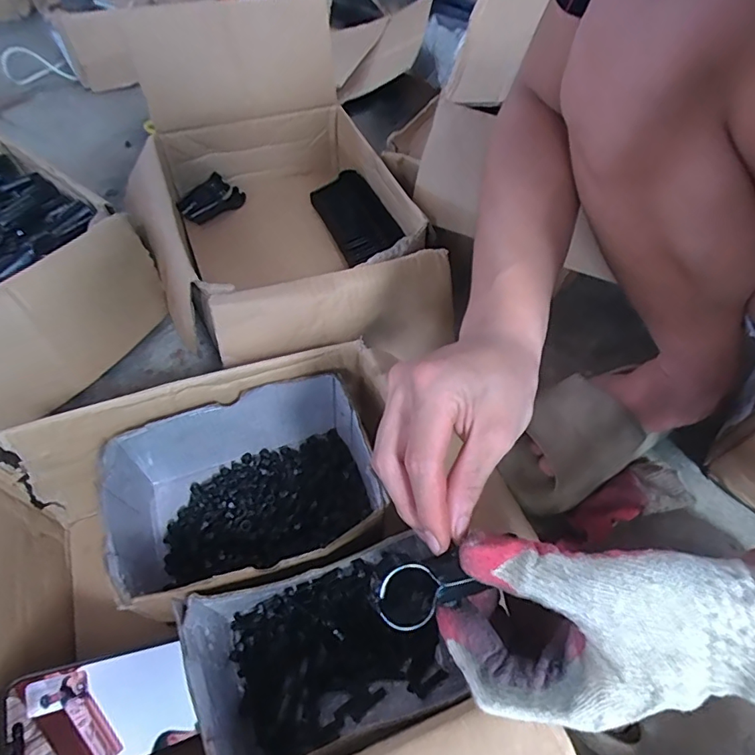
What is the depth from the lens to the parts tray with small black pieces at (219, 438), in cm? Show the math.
Opposite edges: (104, 540), (369, 452)
Physical span across the view ~ 24.2 cm
Span in pixels = sqrt((369 - 104)**2 + (540 - 452)**2) = 279 px
Focal length ~ 490 px
Distance from the camera = focal length * physical span / span in pixels = 490 * 24.2 / 279 = 42.5 cm
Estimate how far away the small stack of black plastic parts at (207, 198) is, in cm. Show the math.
Opposite edges: (189, 221), (235, 186)
Physical span across the view ~ 8.6 cm
Span in pixels = sqrt((235 - 189)**2 + (221 - 186)**2) = 58 px
Distance from the camera = focal length * physical span / span in pixels = 490 * 8.6 / 58 = 72.7 cm
